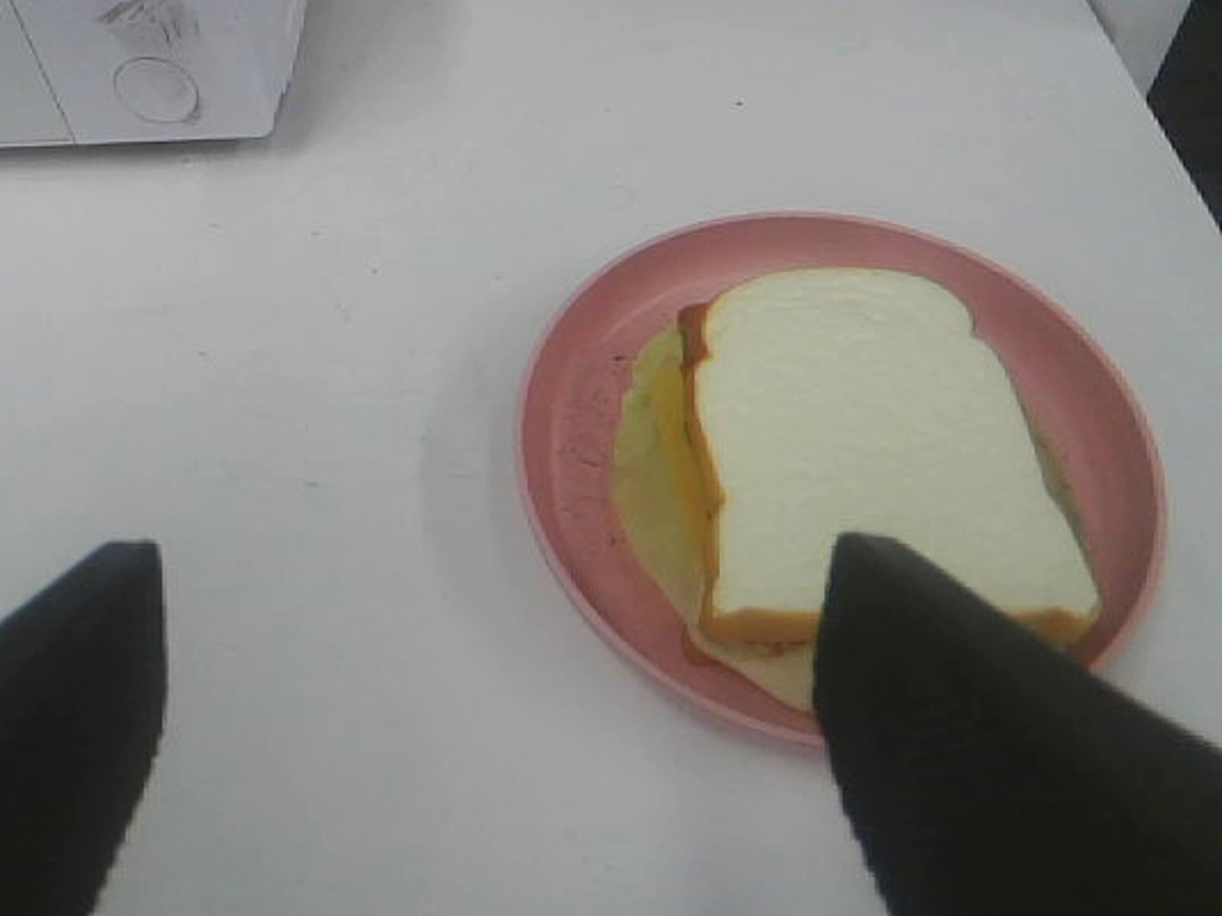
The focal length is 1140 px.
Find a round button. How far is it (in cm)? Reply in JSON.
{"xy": [154, 87], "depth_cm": 50.3}
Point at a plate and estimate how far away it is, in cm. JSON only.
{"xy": [1081, 407], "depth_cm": 39.6}
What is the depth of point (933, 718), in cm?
9.6
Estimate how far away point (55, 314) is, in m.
0.485
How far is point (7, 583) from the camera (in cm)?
40.2
